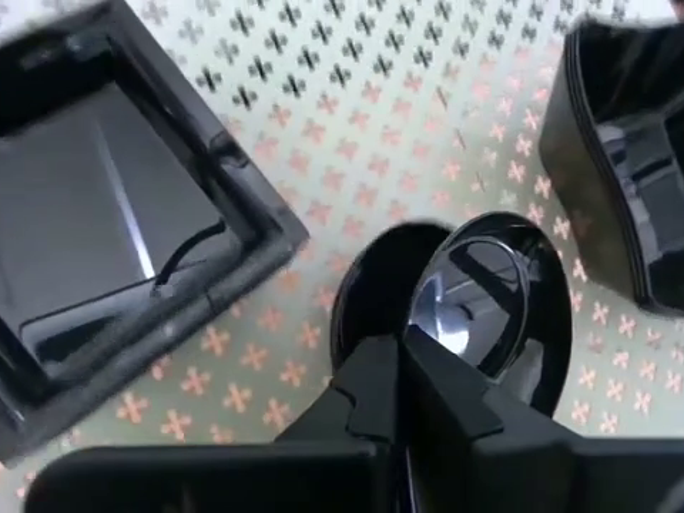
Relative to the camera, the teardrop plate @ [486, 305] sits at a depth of 4.9in.
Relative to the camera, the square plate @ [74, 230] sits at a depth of 4.6in.
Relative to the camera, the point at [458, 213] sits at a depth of 5.9in.
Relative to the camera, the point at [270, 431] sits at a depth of 4.7in.
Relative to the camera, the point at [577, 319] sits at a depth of 6.0in.
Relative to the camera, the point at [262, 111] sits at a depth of 5.5in.
